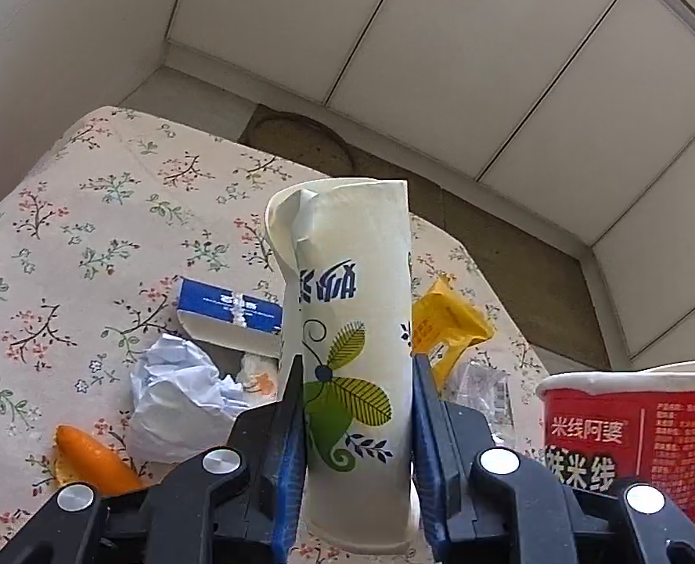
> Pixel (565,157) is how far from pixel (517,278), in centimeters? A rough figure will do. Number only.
31
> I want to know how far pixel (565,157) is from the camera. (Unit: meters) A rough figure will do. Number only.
1.04
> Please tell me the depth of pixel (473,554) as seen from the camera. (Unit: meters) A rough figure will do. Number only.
0.07
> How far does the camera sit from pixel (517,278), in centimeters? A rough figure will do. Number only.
109
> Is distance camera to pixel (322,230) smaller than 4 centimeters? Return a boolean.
false
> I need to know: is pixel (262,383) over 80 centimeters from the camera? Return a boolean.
false
